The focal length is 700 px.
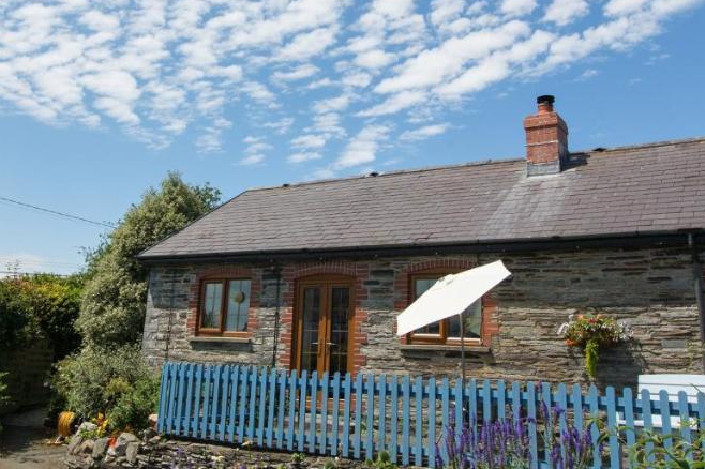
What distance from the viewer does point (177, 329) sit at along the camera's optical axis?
14986mm

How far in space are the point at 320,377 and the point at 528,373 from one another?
10.8 feet

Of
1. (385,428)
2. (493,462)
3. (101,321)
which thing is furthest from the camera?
(101,321)

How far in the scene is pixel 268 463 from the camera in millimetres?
10241

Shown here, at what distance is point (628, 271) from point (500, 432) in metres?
6.86

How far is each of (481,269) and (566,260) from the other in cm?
317

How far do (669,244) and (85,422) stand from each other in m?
10.1

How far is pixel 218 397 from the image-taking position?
10843 mm

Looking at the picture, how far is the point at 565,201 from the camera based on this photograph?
12457 mm

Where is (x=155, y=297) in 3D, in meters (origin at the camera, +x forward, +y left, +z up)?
(15.36, 4.32, -1.34)

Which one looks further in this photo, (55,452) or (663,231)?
(55,452)

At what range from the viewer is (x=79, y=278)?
21.8 metres

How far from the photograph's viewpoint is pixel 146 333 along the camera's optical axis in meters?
15.5

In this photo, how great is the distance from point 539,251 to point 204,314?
718 cm

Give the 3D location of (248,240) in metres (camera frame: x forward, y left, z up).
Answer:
(14.63, 2.20, -0.10)

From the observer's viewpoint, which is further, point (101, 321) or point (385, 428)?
point (101, 321)

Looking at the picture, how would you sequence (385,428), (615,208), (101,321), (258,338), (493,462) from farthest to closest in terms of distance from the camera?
(101,321), (258,338), (615,208), (385,428), (493,462)

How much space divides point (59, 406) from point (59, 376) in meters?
0.74

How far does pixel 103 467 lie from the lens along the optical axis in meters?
11.1

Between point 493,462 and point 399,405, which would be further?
point 399,405

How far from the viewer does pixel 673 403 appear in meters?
8.26

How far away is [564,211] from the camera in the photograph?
12031mm

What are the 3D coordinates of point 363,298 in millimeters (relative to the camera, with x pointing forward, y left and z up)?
(12978, -189, -1131)
